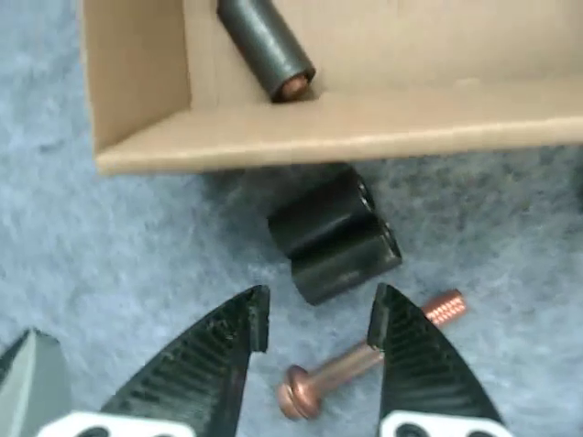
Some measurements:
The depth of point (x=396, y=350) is 9.7 centimetres.
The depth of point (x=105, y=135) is 11.5 centimetres.
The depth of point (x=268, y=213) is 15.5 centimetres.
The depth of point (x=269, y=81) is 12.9 centimetres.
